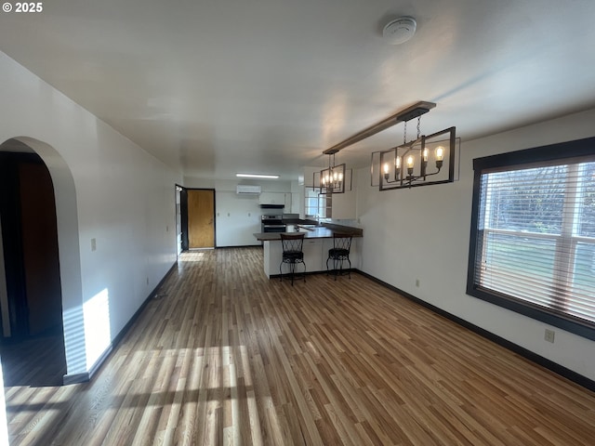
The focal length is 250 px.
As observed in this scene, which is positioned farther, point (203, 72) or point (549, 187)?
point (549, 187)

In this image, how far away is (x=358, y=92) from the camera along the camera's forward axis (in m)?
1.85

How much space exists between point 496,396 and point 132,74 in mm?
3668

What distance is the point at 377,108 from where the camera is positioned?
2.16 meters

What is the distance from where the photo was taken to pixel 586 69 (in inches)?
59.0

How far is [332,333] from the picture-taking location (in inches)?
118

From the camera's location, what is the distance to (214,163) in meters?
5.05

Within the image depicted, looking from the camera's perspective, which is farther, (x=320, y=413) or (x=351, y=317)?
(x=351, y=317)

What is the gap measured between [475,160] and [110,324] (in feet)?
14.9

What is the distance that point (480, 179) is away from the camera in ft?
9.84

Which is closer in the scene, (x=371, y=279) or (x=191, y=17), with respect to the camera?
(x=191, y=17)

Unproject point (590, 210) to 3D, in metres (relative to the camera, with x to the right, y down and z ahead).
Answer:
(2.58, -0.11, 2.16)

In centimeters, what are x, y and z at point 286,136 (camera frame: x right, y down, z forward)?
(-13, -108, 304)

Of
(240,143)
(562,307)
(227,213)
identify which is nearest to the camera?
(562,307)

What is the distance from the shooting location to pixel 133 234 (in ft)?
10.6

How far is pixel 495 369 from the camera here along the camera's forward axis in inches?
93.7

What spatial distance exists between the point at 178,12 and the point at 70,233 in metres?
1.97

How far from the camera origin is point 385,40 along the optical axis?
125cm

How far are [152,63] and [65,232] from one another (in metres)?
1.59

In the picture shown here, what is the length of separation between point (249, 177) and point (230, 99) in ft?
19.6

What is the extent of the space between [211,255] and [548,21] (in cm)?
761

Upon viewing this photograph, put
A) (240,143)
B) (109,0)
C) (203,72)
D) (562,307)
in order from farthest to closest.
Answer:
1. (240,143)
2. (562,307)
3. (203,72)
4. (109,0)

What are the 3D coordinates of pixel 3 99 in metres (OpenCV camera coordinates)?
(-1.65, -0.69, 1.38)
